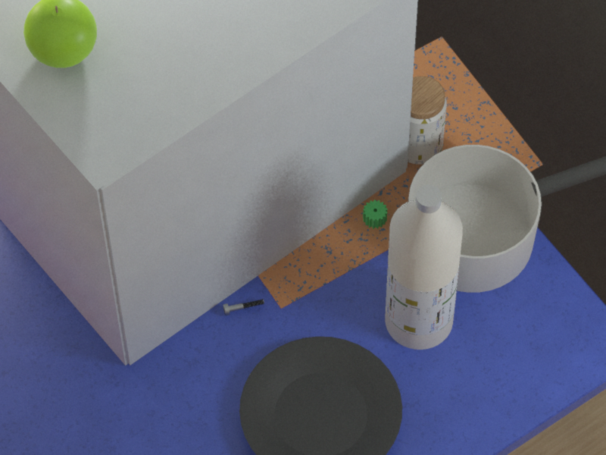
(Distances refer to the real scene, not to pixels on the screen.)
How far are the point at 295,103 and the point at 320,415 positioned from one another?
423 millimetres

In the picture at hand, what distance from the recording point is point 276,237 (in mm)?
2939

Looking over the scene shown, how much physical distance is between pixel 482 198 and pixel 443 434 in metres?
0.35

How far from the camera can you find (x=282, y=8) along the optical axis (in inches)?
105.02

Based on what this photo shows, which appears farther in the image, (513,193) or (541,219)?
(541,219)

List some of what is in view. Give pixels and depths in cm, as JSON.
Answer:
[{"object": "bottle", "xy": [423, 270], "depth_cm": 274.9}, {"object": "pot", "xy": [494, 208], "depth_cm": 302.9}]

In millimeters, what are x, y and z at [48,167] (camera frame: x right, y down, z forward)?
(-298, -69, 2665)

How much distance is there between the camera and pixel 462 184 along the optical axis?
119.97 inches

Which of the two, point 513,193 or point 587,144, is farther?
point 587,144

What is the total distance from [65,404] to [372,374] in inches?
15.40

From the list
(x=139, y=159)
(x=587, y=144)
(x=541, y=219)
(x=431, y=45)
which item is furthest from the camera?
(x=541, y=219)

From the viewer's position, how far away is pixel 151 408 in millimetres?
2891

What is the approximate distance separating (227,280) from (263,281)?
65 mm

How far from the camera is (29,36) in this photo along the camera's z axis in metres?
2.58

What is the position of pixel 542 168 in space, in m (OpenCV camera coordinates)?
(0.384, -0.094, 3.657)

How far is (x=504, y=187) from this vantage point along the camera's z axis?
3.03m

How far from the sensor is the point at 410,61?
2833mm

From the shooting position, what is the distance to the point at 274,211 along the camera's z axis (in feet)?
9.45
